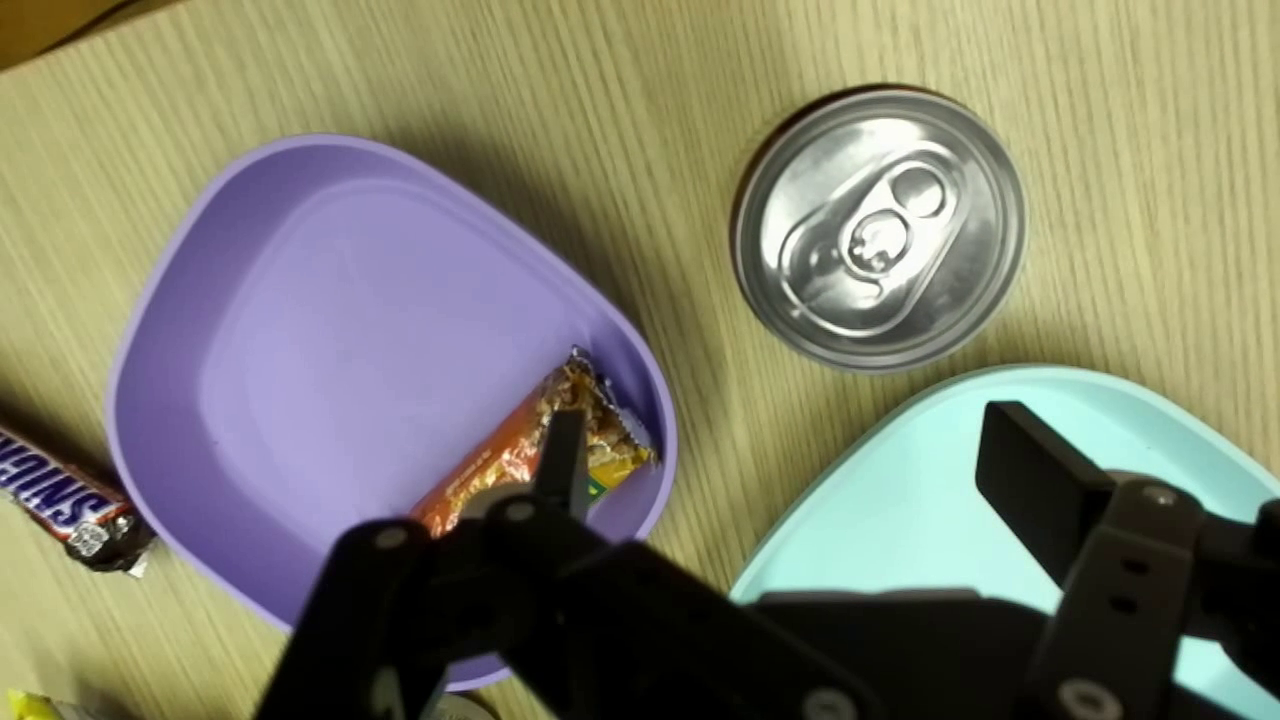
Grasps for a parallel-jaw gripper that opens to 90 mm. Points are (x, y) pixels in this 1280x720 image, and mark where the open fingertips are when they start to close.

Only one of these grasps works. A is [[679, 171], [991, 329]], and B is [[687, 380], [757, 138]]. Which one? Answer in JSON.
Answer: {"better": "A", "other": "finger_hits_object"}

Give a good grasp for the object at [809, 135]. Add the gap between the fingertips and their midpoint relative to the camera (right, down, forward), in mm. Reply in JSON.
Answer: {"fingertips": [[751, 349], [972, 72]], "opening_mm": 77, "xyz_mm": [48, -30, 167]}

